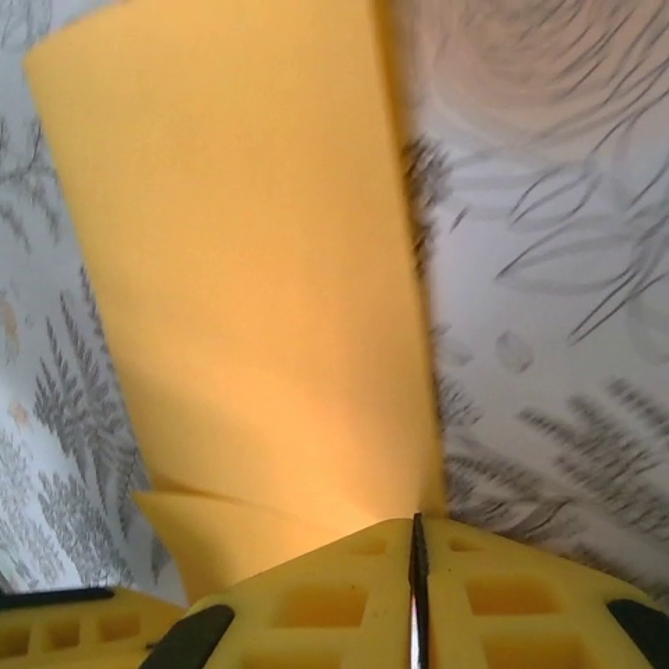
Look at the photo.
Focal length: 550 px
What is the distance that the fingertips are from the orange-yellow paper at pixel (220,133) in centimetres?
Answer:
7.9
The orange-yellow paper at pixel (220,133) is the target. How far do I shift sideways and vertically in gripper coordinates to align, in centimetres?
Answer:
left 3.4, up 6.4
